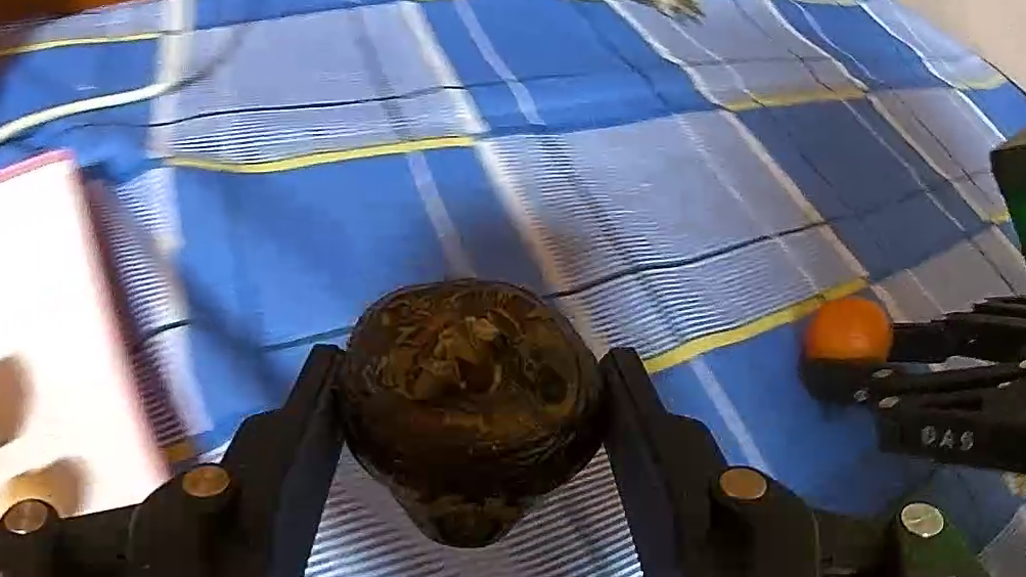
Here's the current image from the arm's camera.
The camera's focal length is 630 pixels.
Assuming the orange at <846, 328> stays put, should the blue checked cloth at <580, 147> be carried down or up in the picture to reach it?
Down.
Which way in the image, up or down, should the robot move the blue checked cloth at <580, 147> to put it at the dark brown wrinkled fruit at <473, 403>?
Down.
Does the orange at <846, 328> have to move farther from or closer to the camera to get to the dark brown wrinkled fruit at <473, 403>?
Closer.
